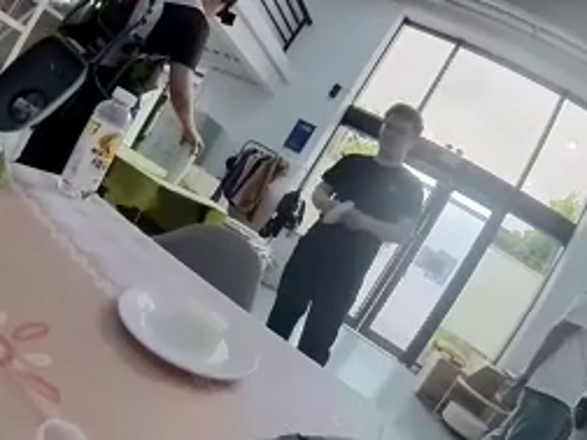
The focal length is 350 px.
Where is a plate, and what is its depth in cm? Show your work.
Location: (187, 334)
Edge pixels: (119, 300), (254, 368)
Size in pixels = sqrt((254 - 119)**2 + (368 - 300)**2) = 151 px
True size ~ 15.0 cm
Distance = focal length * true size / size in pixels = 350 * 15.0 / 151 = 34.8 cm
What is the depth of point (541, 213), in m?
3.811
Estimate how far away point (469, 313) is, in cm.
407.6
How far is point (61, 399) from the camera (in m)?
0.176
